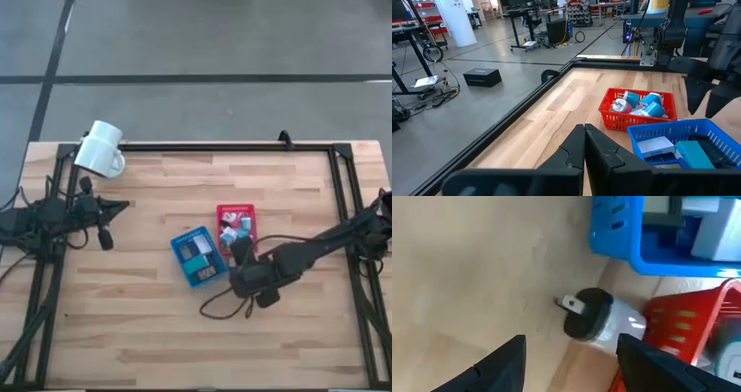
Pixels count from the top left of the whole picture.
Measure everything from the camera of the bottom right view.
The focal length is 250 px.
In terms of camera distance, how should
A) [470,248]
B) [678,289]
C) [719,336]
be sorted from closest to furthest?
[470,248] → [719,336] → [678,289]

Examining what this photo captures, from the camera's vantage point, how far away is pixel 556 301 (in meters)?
0.15

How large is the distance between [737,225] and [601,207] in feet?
0.27

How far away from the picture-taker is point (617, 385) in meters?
0.16

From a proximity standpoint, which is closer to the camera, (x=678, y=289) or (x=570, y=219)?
(x=570, y=219)

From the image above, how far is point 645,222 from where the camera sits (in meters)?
0.12

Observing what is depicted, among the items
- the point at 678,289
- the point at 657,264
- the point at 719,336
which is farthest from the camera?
the point at 678,289

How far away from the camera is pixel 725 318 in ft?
0.49

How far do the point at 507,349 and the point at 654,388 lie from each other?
5.1 cm

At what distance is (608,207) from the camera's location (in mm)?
119

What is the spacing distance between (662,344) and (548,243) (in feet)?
0.29

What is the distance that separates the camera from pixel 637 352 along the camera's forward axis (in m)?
0.09

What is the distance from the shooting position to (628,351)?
94 millimetres

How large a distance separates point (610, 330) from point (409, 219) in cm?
11.3

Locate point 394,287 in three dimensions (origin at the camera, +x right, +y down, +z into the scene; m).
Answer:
(-0.081, -0.003, 0.111)

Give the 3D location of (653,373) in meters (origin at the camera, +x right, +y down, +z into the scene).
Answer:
(0.027, 0.025, 0.076)

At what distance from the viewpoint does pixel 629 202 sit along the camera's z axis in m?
0.10

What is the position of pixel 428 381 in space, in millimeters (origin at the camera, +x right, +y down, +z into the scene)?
(-71, 45, 120)

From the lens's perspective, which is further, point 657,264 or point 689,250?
point 689,250

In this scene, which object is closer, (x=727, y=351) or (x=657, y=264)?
(x=657, y=264)

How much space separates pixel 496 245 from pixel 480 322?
42mm

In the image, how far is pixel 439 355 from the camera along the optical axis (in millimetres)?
122

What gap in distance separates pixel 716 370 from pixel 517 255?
0.428 ft
